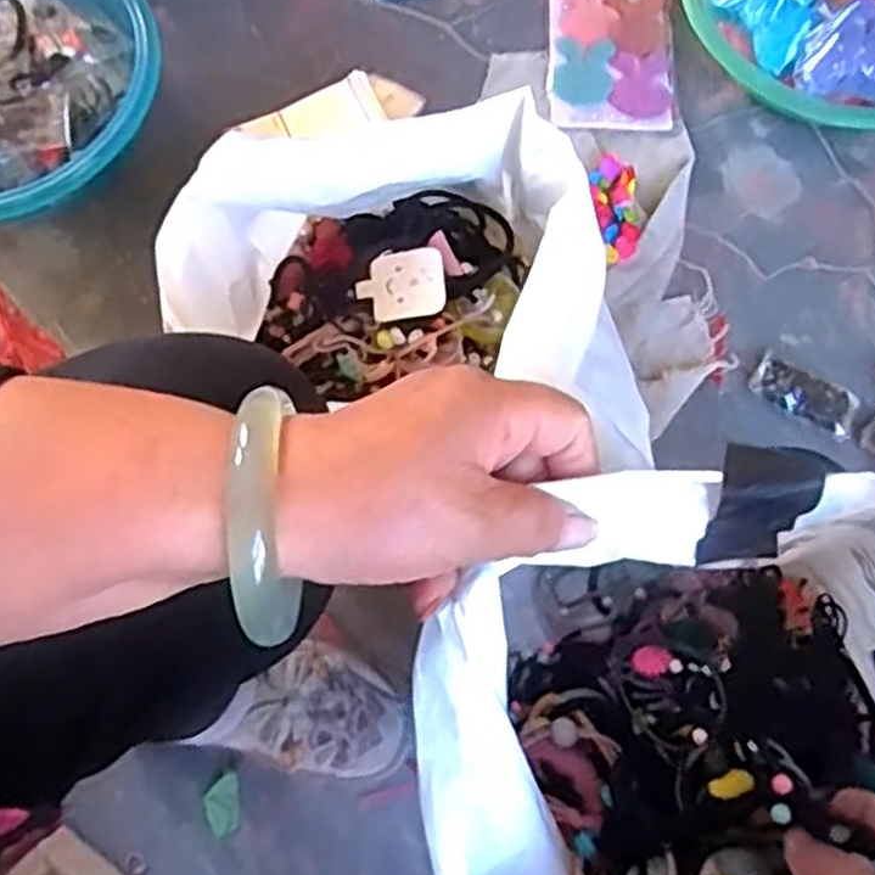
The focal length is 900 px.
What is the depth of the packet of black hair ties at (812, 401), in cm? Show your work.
Endpoints: (752, 370), (856, 421)
True size ≈ 7.6 cm
Size in pixels = sqrt((856 - 752)^2 + (421 - 370)^2) = 116 px
Depth = focal length * true size / size in pixels = 900 * 7.6 / 116 = 59.0 cm
